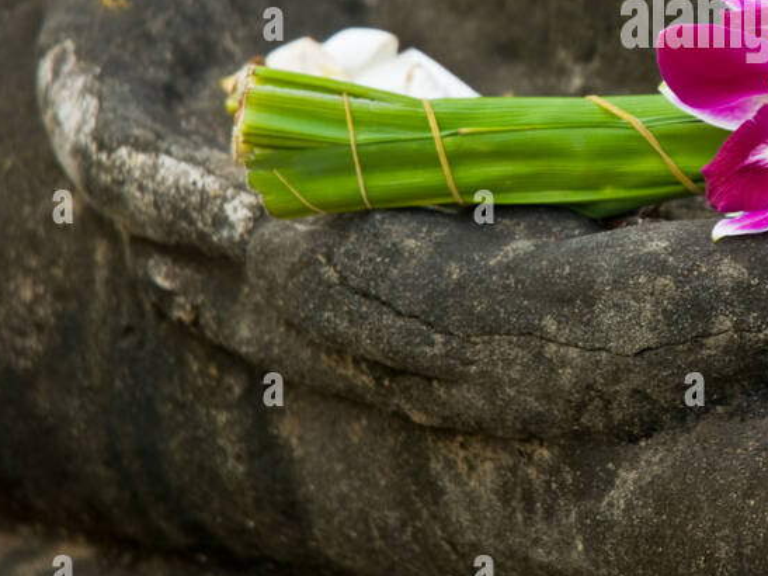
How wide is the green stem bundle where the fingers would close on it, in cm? 2.2 cm
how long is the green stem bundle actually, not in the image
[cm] 10.4 cm
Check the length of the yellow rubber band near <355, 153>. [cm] 2.5 cm
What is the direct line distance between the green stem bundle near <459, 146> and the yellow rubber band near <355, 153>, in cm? 2.3 cm
